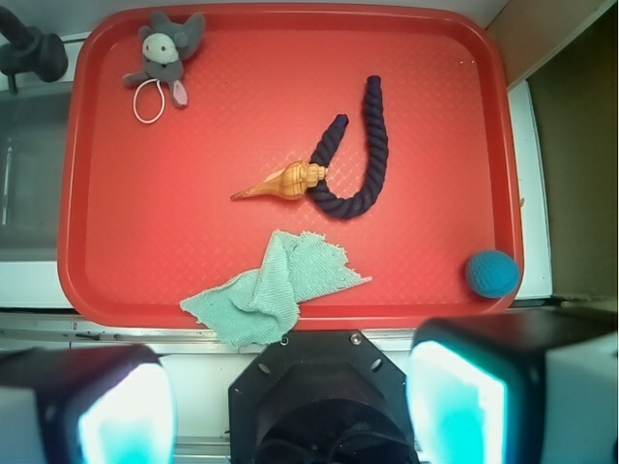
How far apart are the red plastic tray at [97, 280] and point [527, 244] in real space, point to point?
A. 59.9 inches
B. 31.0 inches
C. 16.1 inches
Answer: C.
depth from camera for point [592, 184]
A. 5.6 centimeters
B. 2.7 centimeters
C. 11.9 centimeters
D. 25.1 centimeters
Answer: D.
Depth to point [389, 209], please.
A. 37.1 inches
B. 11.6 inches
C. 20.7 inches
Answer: B.
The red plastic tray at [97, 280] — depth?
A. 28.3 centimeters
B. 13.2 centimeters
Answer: A.
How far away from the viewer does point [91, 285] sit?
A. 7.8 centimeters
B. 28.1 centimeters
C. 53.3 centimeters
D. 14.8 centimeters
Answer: B.
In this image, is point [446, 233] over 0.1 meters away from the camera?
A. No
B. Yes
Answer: B.
